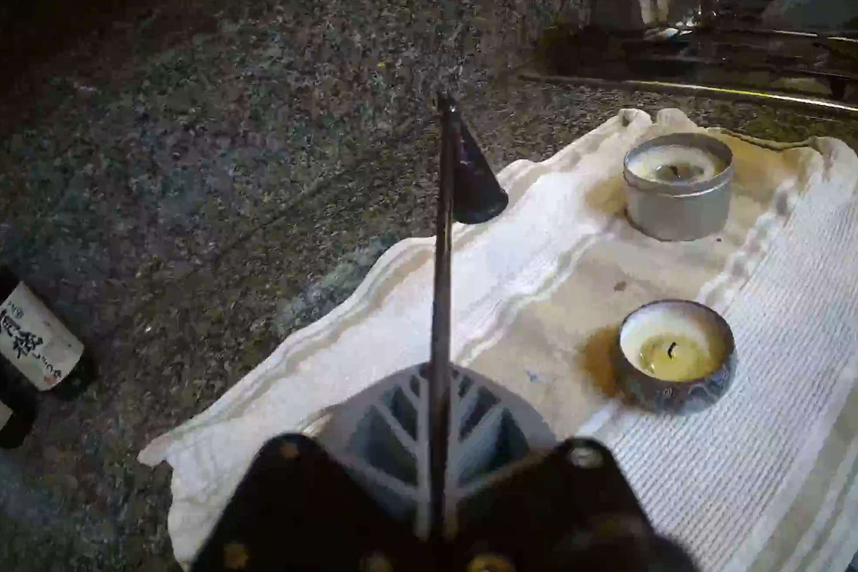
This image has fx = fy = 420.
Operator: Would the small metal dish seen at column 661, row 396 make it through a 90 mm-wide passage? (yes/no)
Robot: yes
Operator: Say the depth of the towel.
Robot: 244 mm
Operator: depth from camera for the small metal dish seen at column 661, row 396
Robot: 197 mm
